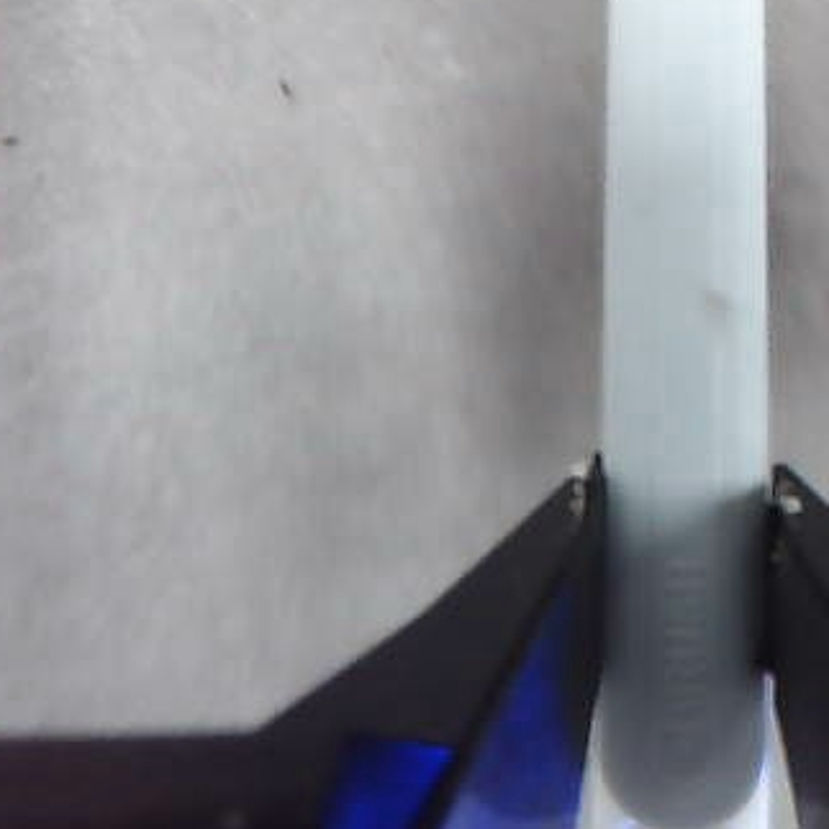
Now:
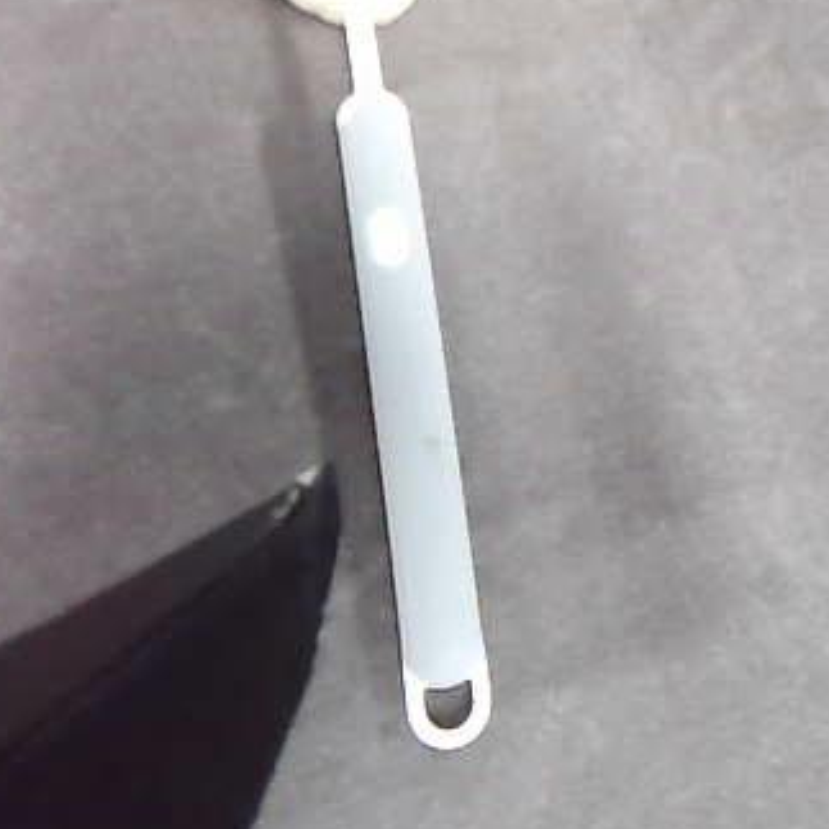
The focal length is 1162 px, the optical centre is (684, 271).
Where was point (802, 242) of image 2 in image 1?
out of view
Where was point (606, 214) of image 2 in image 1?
out of view
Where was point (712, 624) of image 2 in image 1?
out of view
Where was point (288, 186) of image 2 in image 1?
out of view
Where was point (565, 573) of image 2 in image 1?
out of view
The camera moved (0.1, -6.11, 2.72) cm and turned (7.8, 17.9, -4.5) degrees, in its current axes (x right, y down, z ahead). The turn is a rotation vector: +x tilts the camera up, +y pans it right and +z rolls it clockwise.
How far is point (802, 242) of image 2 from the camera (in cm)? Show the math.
In image 1: out of view, so can't triangulate
Depth ≈ 36.3 cm
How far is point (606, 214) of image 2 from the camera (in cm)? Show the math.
In image 1: out of view, so can't triangulate
Depth ≈ 34.6 cm
